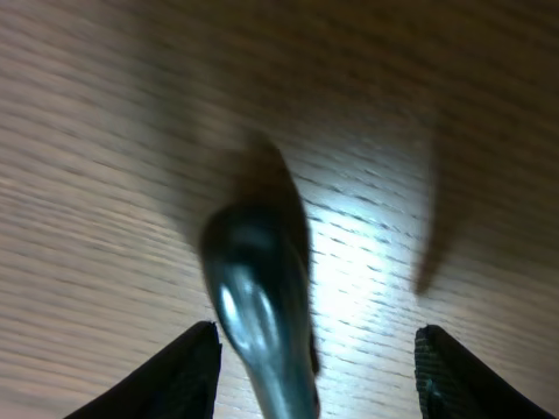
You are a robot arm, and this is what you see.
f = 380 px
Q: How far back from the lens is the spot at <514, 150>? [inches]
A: 3.0 inches
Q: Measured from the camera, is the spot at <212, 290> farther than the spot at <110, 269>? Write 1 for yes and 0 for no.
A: 0
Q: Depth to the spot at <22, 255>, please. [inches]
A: 4.4 inches
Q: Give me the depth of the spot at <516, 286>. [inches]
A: 3.8 inches
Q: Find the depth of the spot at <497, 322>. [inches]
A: 4.0 inches
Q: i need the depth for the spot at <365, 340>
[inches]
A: 4.4 inches
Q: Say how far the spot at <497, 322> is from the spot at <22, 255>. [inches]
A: 5.4 inches
